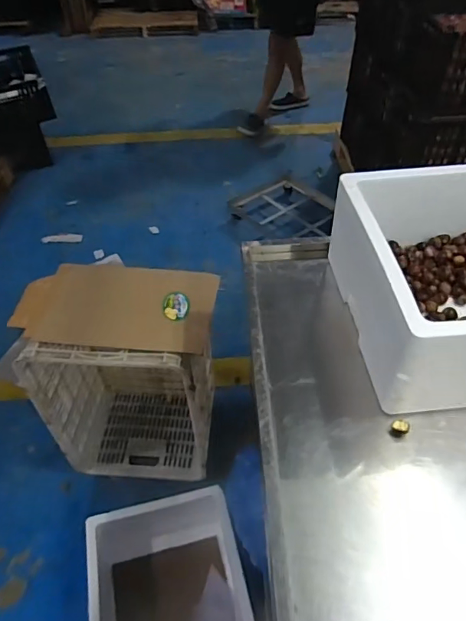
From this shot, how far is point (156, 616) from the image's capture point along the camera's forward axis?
125.5 cm

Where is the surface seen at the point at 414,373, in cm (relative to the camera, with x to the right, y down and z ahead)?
(23.8, 8.3, 62.5)

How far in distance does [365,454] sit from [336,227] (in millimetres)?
400

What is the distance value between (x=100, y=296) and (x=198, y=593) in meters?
0.841

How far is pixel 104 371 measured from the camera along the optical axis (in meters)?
1.646

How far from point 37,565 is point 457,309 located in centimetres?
128.5

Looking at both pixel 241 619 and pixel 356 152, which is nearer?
pixel 241 619

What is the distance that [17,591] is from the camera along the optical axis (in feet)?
4.145

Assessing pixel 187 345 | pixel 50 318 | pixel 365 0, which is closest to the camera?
pixel 187 345

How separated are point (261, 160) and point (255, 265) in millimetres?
2008

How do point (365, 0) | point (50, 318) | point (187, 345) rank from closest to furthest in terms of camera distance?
point (187, 345) → point (50, 318) → point (365, 0)

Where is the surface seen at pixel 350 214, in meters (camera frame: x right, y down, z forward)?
(0.190, -0.155, 0.770)

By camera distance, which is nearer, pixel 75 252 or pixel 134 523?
pixel 134 523

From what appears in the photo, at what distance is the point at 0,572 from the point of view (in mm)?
1310

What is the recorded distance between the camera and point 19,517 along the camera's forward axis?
1421mm

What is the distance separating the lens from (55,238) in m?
2.326

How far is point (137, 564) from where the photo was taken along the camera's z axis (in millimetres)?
1290

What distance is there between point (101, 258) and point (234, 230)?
2.138 feet

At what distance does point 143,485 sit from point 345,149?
2.006 metres

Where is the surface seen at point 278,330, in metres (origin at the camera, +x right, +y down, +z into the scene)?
(0.079, 0.035, 0.823)

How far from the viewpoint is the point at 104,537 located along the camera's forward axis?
1252mm

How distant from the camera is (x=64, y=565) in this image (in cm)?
126.6

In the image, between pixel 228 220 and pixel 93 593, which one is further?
pixel 228 220
